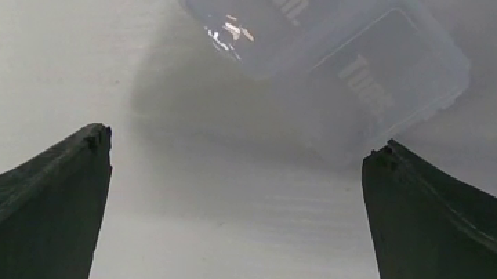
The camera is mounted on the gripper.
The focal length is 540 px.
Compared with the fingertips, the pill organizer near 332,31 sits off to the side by 2.5 centimeters to the right.
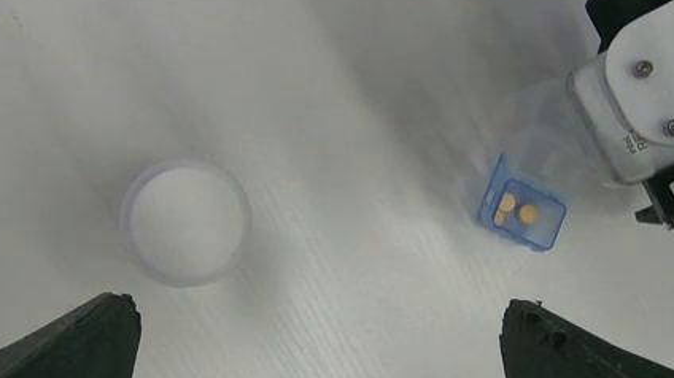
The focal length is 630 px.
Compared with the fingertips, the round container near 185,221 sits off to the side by 4.6 centimeters to the left.
